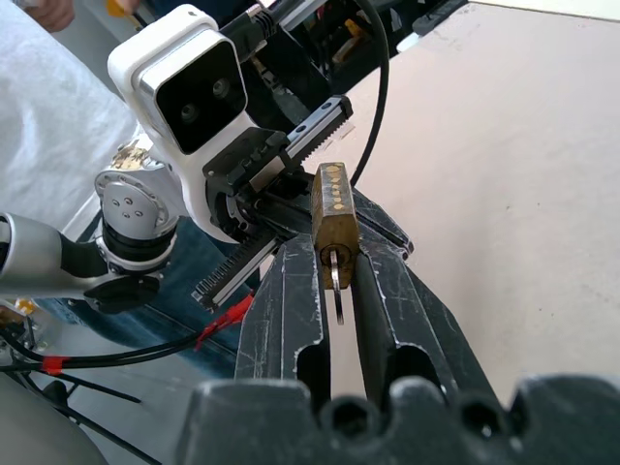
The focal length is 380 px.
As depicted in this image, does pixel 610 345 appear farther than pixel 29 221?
No

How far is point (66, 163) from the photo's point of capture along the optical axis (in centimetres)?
57.2

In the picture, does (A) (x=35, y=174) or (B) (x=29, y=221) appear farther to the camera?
(A) (x=35, y=174)

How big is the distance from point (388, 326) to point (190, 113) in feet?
0.411

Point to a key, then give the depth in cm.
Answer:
(334, 285), 9.4 cm

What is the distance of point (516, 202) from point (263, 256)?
0.184 meters

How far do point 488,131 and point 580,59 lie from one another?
92 mm

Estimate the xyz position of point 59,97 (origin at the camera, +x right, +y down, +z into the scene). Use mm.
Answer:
(-372, -204, 568)

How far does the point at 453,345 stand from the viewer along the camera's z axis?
63 millimetres

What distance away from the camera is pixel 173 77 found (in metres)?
0.138

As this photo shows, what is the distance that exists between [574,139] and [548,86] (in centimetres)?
8.1

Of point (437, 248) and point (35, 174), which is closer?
point (437, 248)

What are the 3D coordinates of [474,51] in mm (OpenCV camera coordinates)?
(193, -207, 432)

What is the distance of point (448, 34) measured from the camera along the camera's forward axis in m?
0.507

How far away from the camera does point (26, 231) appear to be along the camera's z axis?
28.5cm

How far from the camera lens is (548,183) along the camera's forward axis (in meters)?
0.252

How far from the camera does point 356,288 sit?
0.284 ft

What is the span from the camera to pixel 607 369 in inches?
6.65
